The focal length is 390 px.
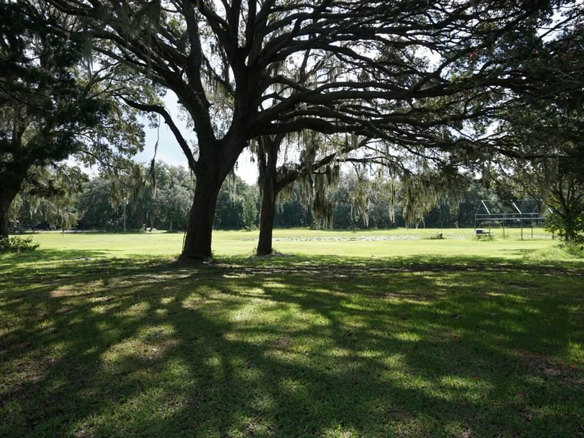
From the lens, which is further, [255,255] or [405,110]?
[255,255]

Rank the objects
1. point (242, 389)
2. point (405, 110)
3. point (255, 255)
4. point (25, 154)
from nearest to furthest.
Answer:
point (242, 389), point (25, 154), point (405, 110), point (255, 255)

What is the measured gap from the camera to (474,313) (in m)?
5.24

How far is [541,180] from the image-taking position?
931 centimetres

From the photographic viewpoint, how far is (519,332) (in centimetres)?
440

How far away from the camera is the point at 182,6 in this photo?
9.75 metres

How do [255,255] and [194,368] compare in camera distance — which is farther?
[255,255]

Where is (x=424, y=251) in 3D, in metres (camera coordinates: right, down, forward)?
(6.75, 1.68, 19.89)

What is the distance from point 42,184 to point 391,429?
22.4m

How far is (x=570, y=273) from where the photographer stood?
31.3 feet

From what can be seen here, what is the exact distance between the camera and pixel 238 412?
2865mm

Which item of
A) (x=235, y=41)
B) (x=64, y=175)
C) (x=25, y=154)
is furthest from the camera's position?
(x=64, y=175)

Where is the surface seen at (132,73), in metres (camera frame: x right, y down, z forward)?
(-5.19, -4.74, 12.83)

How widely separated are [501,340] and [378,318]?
141 cm

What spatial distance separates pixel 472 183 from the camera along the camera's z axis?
39.2 ft

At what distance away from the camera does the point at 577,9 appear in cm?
671

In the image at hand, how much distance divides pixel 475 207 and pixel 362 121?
6858 centimetres

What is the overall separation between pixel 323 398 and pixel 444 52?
30.8 ft

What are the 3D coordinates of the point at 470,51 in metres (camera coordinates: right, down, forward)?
(3.67, -3.43, 8.01)

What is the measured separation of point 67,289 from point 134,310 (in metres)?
2.41

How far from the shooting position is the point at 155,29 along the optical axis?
8.70 meters

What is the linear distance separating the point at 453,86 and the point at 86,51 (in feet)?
24.2

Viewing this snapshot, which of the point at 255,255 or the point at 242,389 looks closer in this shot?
the point at 242,389
